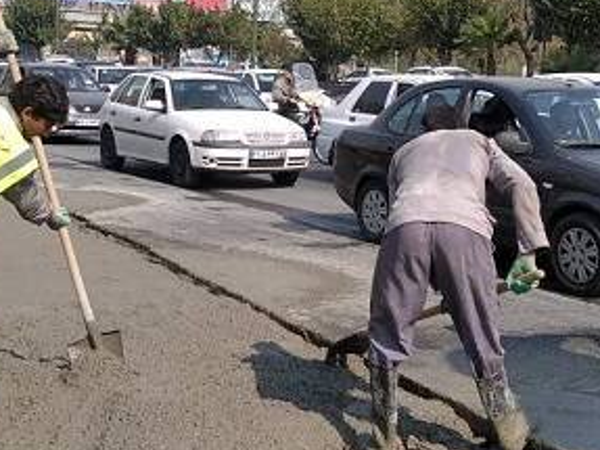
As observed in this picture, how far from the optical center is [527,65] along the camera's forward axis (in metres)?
41.6

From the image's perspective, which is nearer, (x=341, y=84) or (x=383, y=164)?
(x=383, y=164)

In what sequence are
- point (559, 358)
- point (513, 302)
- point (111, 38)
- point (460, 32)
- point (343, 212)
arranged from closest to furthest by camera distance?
1. point (559, 358)
2. point (513, 302)
3. point (343, 212)
4. point (460, 32)
5. point (111, 38)

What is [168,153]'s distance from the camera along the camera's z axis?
15838 mm

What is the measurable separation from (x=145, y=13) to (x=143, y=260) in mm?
62331

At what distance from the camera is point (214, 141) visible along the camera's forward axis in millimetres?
15099

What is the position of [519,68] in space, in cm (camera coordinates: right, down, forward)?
(959, -687, 5085)

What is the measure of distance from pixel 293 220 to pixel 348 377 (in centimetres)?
630

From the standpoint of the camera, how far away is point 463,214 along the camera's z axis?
183 inches

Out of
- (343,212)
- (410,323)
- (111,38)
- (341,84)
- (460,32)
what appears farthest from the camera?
(111,38)

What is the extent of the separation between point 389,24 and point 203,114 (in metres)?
34.9

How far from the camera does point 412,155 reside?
191 inches

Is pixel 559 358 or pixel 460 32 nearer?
pixel 559 358

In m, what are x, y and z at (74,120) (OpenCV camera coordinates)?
(-4.59, -2.12, 23.43)

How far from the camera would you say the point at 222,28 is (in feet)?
214

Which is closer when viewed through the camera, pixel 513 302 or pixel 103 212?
pixel 513 302

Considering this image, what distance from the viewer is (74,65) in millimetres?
27804

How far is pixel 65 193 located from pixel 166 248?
417 centimetres

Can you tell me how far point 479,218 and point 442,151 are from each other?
319 millimetres

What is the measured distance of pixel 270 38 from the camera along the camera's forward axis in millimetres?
64205

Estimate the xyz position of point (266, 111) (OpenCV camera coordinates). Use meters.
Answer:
(-0.47, -1.59, 16.32)

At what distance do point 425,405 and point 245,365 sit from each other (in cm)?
102

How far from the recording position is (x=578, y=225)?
27.8 ft
